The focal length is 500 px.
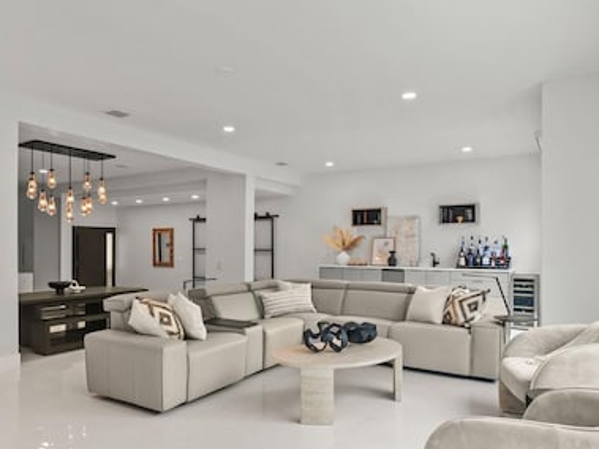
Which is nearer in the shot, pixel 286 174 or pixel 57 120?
pixel 57 120

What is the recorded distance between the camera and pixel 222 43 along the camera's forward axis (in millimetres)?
3621

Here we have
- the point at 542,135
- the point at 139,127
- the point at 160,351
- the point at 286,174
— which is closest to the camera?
the point at 160,351

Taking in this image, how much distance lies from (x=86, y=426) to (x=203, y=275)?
7.40 meters

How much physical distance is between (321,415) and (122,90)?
3347 mm

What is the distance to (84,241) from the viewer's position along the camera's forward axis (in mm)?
10383

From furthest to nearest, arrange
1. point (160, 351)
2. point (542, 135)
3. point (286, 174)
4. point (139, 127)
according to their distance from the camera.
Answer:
point (286, 174) → point (139, 127) → point (542, 135) → point (160, 351)

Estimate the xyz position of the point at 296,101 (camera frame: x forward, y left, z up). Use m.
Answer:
(5.10, 0.05, 1.22)

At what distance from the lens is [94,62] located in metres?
3.90

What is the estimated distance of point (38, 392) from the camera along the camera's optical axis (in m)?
3.86

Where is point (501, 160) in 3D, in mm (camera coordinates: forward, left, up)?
(8097, -3116, 976)

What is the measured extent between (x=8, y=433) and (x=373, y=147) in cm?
576

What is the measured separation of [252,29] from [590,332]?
115 inches

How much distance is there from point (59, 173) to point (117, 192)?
109 cm

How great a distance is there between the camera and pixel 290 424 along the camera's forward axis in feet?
11.0

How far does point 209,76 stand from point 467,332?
3265 mm

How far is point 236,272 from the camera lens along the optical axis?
25.6ft

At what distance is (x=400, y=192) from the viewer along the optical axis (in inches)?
349

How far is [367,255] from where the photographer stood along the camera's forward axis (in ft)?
29.9

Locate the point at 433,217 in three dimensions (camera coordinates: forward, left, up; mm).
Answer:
(8558, -2218, 101)

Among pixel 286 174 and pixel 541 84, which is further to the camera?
pixel 286 174

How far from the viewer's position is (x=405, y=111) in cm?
551
